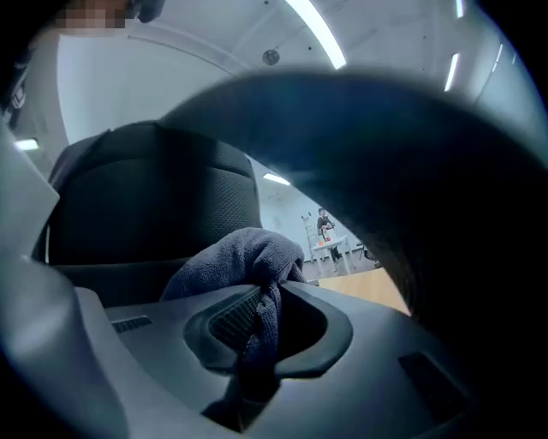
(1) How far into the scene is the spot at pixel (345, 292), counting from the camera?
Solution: The spot at pixel (345, 292) sits about 0.385 m away.
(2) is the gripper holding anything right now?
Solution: Yes, there's a piece of cloth caught between its jaws.
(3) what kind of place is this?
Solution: It's an indoor room with pale walls and strip lights on the ceiling.
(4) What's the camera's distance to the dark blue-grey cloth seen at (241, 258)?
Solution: The dark blue-grey cloth seen at (241, 258) sits about 0.103 m away.
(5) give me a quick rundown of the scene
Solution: The gripper has a dark blue-grey cloth in its jaws, with what looks like a black chair back behind it. A big dark curved shape blocks much of the right side of the view. Further back, a person is by a white table in a brightly lit room.
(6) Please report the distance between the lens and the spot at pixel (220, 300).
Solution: 0.068 m.
